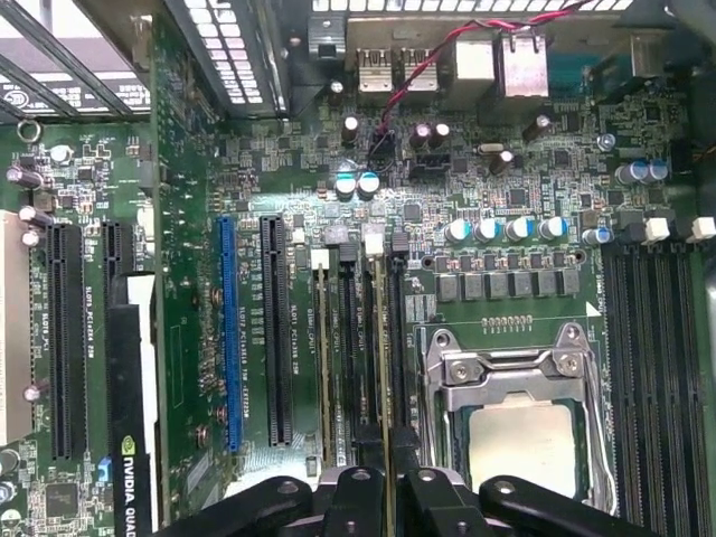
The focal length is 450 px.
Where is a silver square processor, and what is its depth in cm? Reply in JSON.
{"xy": [524, 442], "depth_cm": 17.8}
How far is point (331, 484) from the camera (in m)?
0.110
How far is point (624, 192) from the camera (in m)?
0.193
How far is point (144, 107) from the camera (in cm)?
17.3
